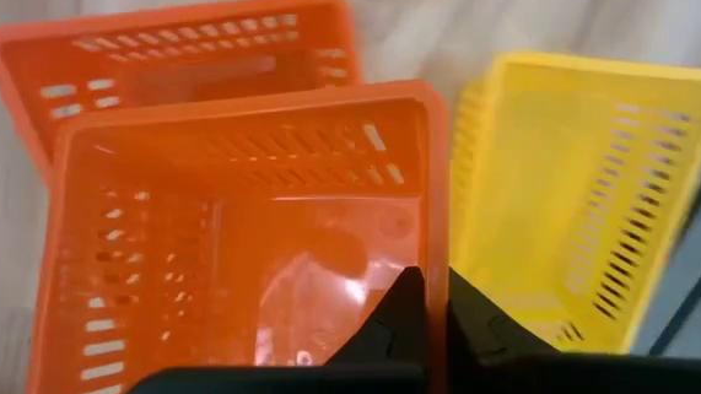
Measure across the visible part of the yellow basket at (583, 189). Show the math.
Actual span ~ 12.3 cm
Opposite edges: (455, 135), (680, 227)
Span in pixels = sqrt((680 - 455)**2 + (227 - 135)**2) = 243 px
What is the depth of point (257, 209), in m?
0.166
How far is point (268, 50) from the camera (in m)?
0.169
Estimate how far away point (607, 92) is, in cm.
19.5
